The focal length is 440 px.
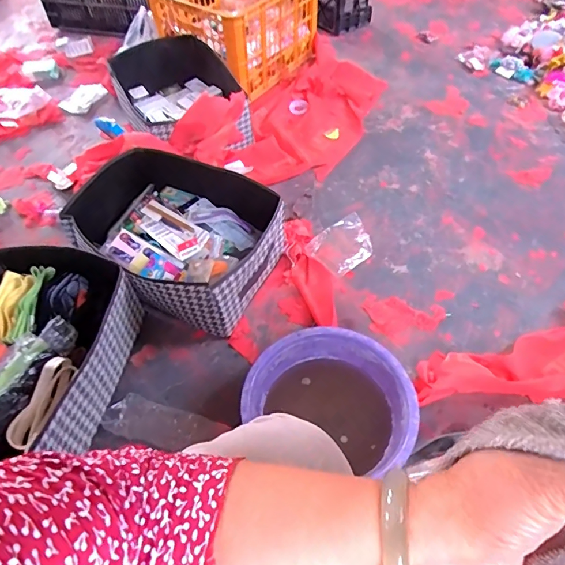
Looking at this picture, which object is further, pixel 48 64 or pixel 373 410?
pixel 48 64

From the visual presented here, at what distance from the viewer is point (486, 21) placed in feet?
5.942

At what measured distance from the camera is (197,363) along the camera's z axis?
3.065 feet

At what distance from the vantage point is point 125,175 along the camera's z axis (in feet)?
3.444

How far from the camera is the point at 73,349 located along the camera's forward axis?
0.842 meters

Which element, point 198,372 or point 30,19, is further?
point 30,19

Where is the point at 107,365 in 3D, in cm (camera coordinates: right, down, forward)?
(-32.4, 15.3, 81.7)

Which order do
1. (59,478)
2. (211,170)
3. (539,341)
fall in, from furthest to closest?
(211,170) → (539,341) → (59,478)

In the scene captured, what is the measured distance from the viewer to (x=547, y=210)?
118.8cm

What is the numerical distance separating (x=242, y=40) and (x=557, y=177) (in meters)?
1.004

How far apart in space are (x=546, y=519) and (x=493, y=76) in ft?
5.705

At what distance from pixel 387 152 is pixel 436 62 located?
616 mm

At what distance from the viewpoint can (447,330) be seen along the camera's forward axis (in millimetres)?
958

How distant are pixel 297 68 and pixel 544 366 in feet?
4.210

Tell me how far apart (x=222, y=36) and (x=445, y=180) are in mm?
815

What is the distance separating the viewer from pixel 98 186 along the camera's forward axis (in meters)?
1.013

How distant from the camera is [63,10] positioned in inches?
71.77

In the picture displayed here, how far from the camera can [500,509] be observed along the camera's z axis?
21.0 cm

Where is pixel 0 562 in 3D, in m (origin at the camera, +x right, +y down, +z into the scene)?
(-0.116, 0.115, 0.182)

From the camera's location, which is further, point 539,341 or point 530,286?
point 530,286

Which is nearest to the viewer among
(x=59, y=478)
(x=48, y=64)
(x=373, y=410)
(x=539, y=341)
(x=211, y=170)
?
(x=59, y=478)

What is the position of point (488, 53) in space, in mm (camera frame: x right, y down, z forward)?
(774, -860, 1656)

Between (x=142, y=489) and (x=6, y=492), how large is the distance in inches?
3.32
